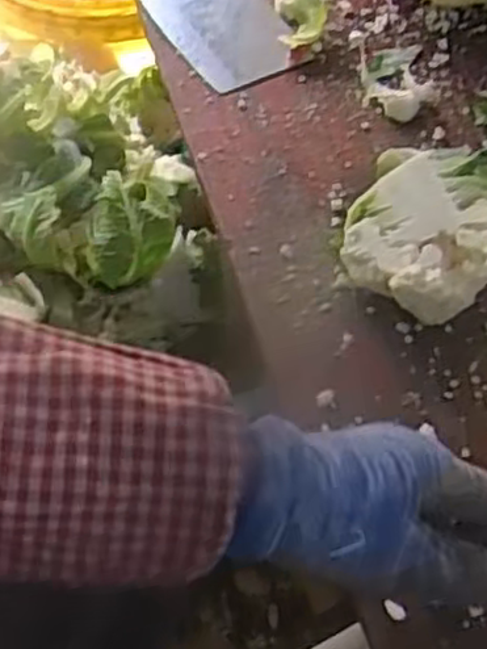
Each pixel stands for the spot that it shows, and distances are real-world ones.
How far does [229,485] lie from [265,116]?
0.413 m

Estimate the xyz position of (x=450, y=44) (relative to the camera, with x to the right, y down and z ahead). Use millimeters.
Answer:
(164, -224, 728)

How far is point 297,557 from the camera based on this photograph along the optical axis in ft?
1.072

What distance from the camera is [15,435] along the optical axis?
317 millimetres

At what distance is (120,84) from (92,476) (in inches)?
19.10

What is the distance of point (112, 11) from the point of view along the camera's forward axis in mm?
823

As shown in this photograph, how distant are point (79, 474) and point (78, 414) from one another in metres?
0.022

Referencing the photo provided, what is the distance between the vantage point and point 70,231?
61.8 centimetres

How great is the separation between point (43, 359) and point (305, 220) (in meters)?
0.323

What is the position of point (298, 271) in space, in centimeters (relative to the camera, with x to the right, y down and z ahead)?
(3.6, -3.5, 60.0)

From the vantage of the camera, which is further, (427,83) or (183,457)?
(427,83)

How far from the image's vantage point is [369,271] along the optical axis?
0.548m

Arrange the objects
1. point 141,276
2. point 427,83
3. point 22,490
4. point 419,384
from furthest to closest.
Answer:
1. point 427,83
2. point 141,276
3. point 419,384
4. point 22,490

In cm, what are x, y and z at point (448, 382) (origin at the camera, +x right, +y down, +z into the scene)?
(12.4, 3.6, 55.7)

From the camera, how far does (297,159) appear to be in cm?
65.3

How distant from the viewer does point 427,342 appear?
0.570m

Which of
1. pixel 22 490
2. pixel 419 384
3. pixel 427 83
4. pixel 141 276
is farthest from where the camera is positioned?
pixel 427 83

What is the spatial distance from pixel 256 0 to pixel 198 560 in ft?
1.793

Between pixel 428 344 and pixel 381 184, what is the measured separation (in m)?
0.106

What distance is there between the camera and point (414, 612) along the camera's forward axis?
47.7 centimetres

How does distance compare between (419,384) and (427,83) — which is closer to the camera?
(419,384)

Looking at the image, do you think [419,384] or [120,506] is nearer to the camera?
[120,506]

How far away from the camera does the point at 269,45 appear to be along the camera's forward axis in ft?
2.334
